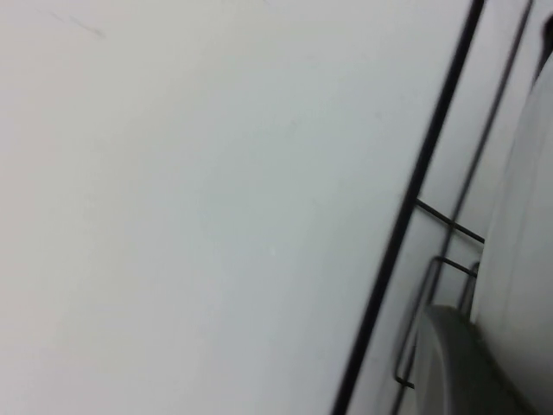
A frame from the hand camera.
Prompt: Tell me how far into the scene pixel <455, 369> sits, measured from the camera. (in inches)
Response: Close to 3.3 inches.

